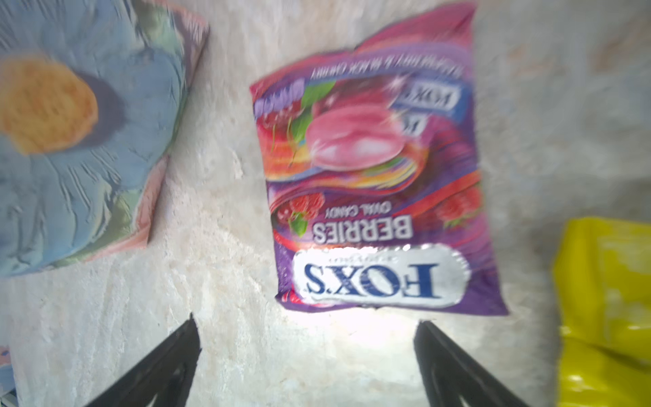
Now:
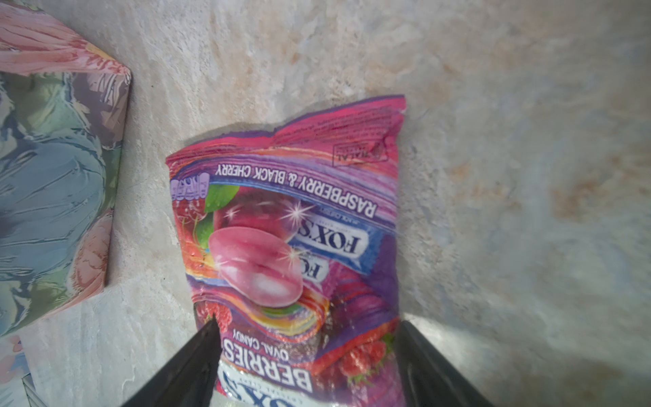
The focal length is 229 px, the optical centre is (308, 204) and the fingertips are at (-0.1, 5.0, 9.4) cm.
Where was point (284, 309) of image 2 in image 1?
[387, 164]
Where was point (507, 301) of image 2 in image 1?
[562, 149]
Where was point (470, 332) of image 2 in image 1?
[533, 184]
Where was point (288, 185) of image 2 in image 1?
[385, 66]
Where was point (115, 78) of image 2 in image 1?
[198, 24]
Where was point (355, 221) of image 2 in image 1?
[448, 83]
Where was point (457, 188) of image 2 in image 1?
[515, 66]
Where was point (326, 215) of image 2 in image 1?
[422, 79]
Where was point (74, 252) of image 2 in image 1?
[145, 181]
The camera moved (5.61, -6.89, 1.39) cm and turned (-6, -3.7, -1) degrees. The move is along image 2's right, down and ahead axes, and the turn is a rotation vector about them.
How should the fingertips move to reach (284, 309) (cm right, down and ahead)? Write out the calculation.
Match in image 1: (387, 164)
Lens distortion: small
Without the rotation = (387, 164) rotated by (6, 3.7, 1) degrees = (407, 139)
Shift in y = 139 − 309 = -170 px
Pixels from centre = 139 − 204 = -65 px
Depth = (focal length × move down − pixels from centre × move ahead) ÷ shift = (229 × (-6.89) − (-65) × 1.39) ÷ (-170) = (-1577.81 − (-90.35)) ÷ (-170) = -1487.46 ÷ (-170) = 8.7 cm
Right of the camera ≈ -0.9 cm
Down from the camera ≈ 3.8 cm
Offset = (right, down, depth) − fingertips = (-0.9, 3.8, 8.7) − (-0.1, 5.0, 9.4) = (-0.8, -1.2, -0.7) cm
Is that point where the fingertips would close? maybe
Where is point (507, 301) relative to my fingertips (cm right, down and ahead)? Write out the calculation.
Match in image 1: (562, 149)
Lens distortion: small
Without the rotation = (562, 149) rotated by (6, 3.7, 1) degrees = (608, 122)
Shift in y = 122 − 301 = -179 px
Pixels from centre = 122 − 204 = -82 px
Depth = (focal length × move down − pixels from centre × move ahead) ÷ shift = (229 × (-6.89) − (-82) × 1.39) ÷ (-179) = (-1577.81 − (-113.98)) ÷ (-179) = -1463.83 ÷ (-179) = 8.2 cm
Right of the camera ≈ 7.2 cm
Down from the camera ≈ 3.3 cm
Offset = (right, down, depth) − fingertips = (7.2, 3.3, 8.2) − (-0.1, 5.0, 9.4) = (7.3, -1.7, -1.2) cm
Is that point where the fingertips would close? no
